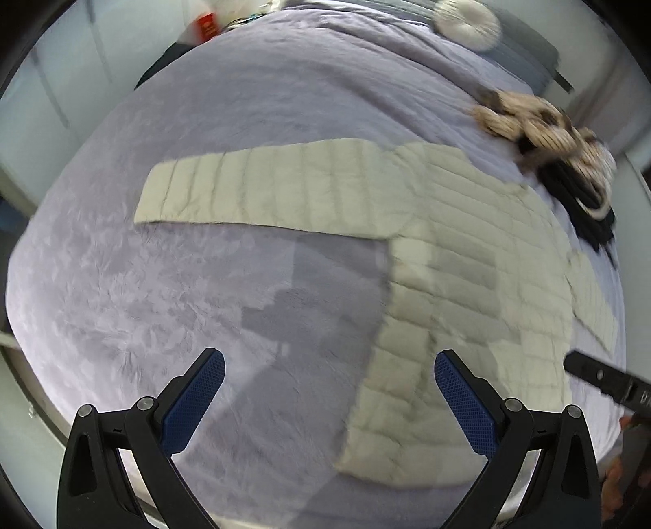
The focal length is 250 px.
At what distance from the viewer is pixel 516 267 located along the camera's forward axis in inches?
12.21

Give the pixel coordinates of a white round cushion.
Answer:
(468, 20)

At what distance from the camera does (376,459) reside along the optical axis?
7.15 inches

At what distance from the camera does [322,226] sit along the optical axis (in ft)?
0.993

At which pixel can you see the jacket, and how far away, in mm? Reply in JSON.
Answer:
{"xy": [460, 285], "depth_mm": 281}

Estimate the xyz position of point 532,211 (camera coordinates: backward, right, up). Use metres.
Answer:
(-0.362, 0.407, 0.130)

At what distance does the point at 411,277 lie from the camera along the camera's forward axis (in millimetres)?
276

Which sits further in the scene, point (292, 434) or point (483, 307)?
point (483, 307)

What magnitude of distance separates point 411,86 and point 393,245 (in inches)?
22.59

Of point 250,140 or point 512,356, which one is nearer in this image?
point 512,356

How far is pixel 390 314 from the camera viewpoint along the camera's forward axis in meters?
0.257

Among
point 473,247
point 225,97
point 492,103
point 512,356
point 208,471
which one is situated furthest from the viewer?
point 492,103

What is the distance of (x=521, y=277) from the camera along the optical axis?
30.6cm

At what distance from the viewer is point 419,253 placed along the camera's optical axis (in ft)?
0.972

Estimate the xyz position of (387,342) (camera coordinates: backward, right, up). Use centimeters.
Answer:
(-24.0, 6.0, -6.5)

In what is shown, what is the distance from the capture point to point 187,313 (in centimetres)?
24.1

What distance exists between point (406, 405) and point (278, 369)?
5.12 inches

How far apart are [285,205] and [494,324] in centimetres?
31.0

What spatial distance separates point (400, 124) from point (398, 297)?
383 millimetres
